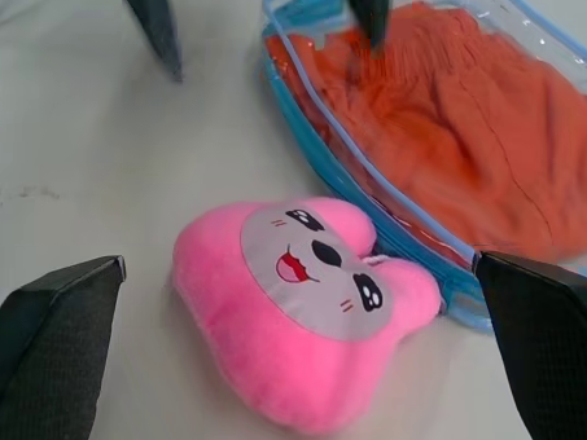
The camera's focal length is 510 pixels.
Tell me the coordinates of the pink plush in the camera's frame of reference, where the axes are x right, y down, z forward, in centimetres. (0.8, 3.0, 16.3)
